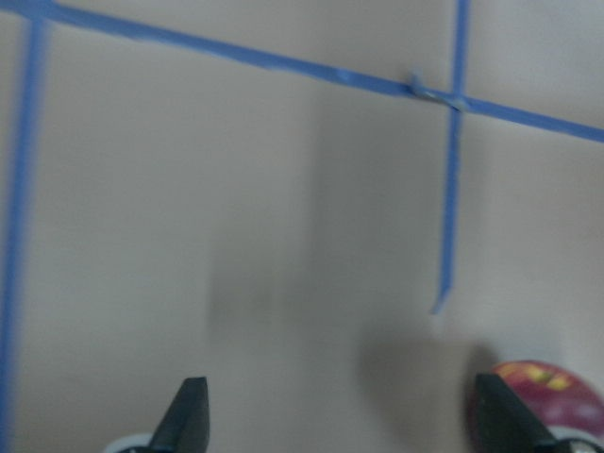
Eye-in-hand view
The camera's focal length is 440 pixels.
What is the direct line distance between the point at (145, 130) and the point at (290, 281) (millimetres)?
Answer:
Just about 115 millimetres.
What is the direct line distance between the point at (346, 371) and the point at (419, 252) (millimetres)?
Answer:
Just about 86 millimetres.
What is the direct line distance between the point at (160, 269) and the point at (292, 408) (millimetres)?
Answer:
Just about 108 millimetres.
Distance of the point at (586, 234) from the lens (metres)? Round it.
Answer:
The depth is 0.31 metres.
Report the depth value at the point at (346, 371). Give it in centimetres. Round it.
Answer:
About 26 centimetres.
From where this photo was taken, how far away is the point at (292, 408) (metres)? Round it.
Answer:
Approximately 0.25 metres.
